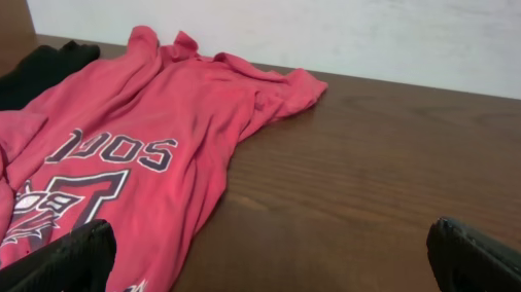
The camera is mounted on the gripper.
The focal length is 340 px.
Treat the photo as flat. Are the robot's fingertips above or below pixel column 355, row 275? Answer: above
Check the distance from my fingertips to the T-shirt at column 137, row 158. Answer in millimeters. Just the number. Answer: 253
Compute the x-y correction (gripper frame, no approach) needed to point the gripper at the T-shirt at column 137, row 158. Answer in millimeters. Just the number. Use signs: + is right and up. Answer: (-128, -101)
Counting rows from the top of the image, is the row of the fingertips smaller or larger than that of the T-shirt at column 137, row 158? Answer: larger
